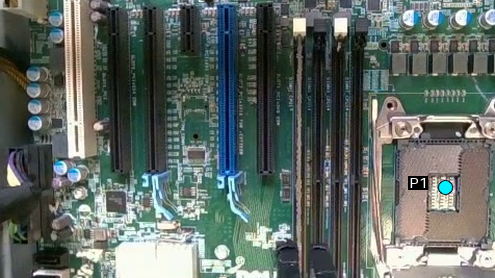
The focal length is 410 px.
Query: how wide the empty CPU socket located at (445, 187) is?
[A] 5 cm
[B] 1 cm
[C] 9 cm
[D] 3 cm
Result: A
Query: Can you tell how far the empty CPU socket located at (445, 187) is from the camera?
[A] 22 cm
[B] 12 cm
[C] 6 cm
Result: A
